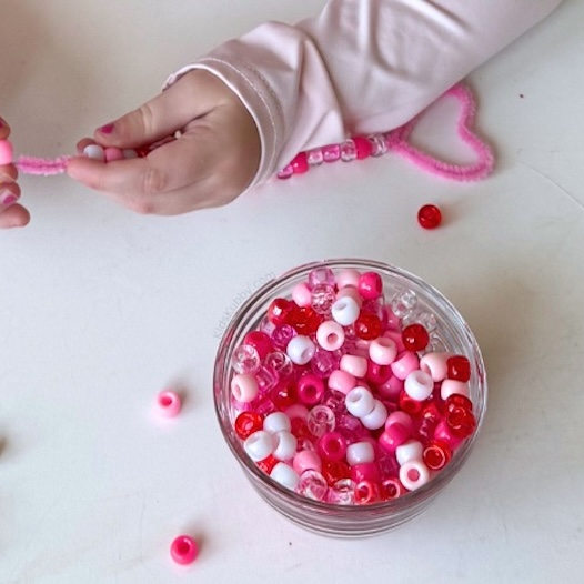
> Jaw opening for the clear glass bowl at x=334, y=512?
~3.4 inches
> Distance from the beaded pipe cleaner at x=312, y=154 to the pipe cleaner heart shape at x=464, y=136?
~2.2 inches
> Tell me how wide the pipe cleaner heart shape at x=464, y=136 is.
~1.5 inches
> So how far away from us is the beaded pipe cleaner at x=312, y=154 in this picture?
~18.7 inches
